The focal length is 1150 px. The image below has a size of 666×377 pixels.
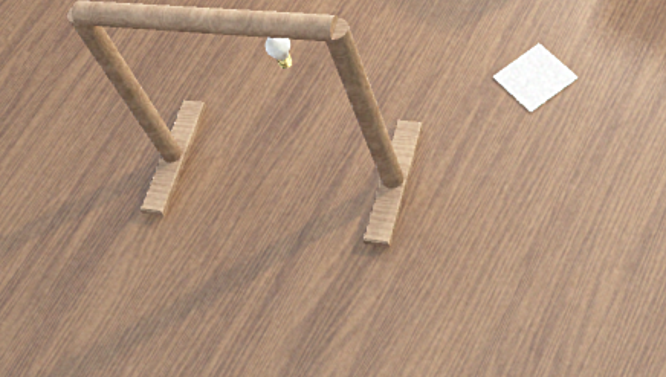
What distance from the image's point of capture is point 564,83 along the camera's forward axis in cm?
131.8

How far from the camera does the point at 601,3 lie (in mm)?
1365

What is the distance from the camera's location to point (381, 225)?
1.269 meters

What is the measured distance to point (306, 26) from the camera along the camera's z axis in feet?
3.495

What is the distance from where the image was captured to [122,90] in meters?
1.258

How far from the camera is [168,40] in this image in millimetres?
1505

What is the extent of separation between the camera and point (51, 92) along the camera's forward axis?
4.949 feet

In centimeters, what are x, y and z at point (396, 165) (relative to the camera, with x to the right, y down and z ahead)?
(6.9, -2.5, 126.0)

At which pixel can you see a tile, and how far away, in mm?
(535, 78), 1331 mm

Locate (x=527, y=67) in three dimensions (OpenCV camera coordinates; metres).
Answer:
(0.225, -0.140, 1.341)

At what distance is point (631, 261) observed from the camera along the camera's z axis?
1190mm
